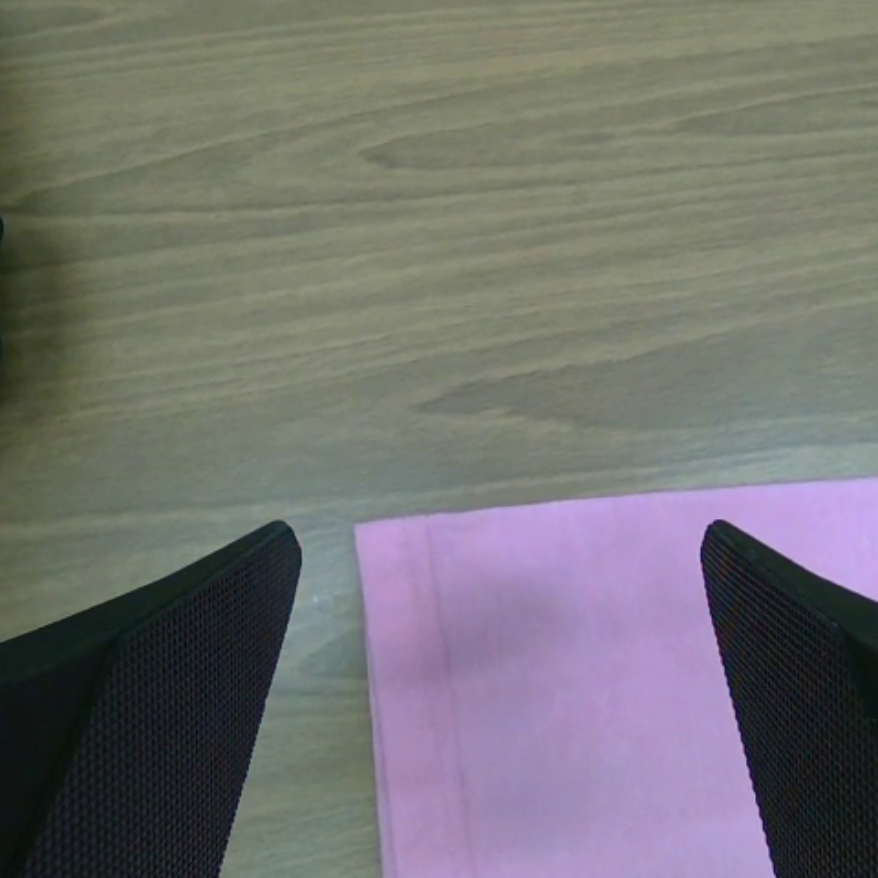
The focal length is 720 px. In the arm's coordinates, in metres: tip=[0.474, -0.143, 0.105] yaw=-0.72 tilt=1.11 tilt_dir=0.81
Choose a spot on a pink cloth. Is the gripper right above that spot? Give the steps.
Pink cloth: at (555, 730)
Spot straight below the gripper: (488, 565)
Offset right in the image ≈ 0.021 m
Offset up in the image ≈ -0.051 m
Image right, in the arm's axes = (cos(yaw), sin(yaw)) = (cos(-0.72), sin(-0.72)) = (0.752, -0.659)
Image up, in the arm's axes = (-sin(yaw), cos(yaw)) = (0.659, 0.752)
Move = offset right × image right + offset up × image up = 0.021 × (0.752, -0.659) + (-0.051) × (0.659, 0.752) = (-0.018, -0.052) m
Target = tip + move = (0.474, -0.143) + (-0.018, -0.052) = (0.456, -0.195) m
Distance to move = √((-0.018)² + (-0.052)²) = 0.055 m
Lined up (within 0.02 m)? 0.055 ≥ 0.02, so no
